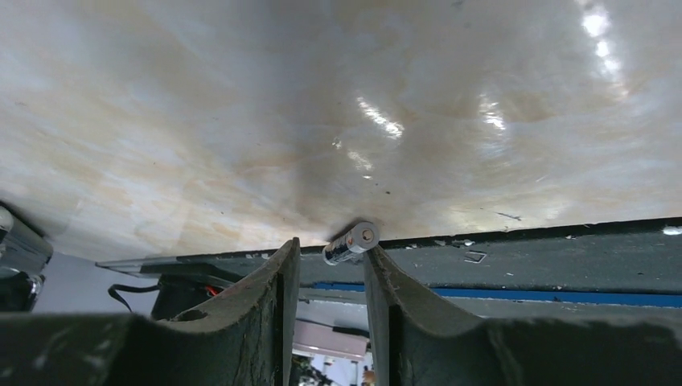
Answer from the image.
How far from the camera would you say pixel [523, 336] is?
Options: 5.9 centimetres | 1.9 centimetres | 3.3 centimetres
3.3 centimetres
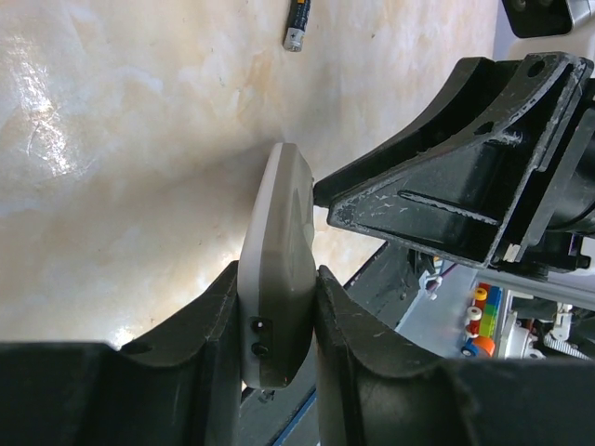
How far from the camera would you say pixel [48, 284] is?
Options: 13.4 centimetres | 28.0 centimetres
13.4 centimetres
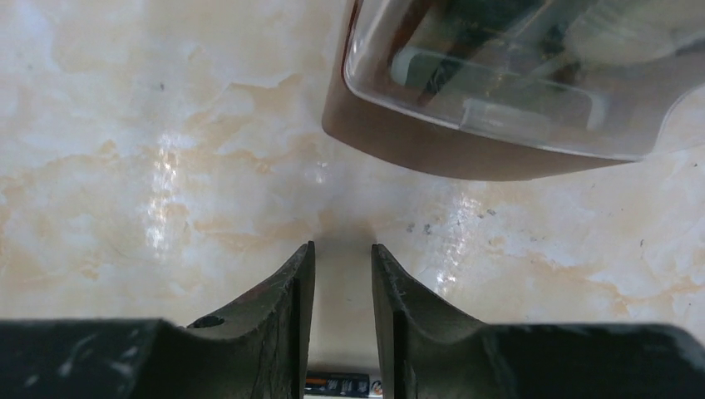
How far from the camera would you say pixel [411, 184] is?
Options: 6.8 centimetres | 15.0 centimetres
15.0 centimetres
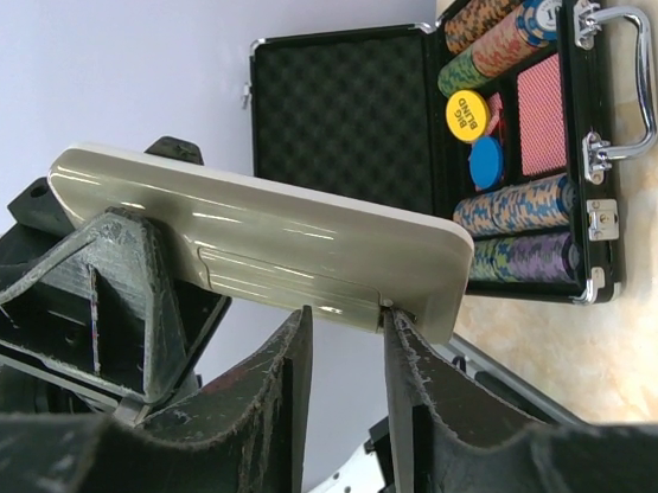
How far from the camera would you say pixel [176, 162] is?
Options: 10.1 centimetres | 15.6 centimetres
15.6 centimetres
